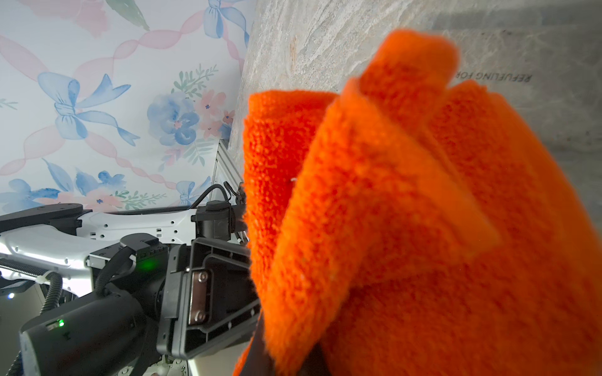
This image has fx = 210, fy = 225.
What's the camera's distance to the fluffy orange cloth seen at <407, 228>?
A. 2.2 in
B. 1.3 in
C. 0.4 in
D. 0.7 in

A

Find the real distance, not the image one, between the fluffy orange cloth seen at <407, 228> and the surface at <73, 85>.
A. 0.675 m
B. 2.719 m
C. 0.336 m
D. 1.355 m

A

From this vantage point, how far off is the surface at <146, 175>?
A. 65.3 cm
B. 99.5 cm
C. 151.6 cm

A

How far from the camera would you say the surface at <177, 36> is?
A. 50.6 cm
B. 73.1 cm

A

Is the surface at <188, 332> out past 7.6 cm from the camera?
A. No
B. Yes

B

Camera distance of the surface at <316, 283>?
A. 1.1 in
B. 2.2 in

B

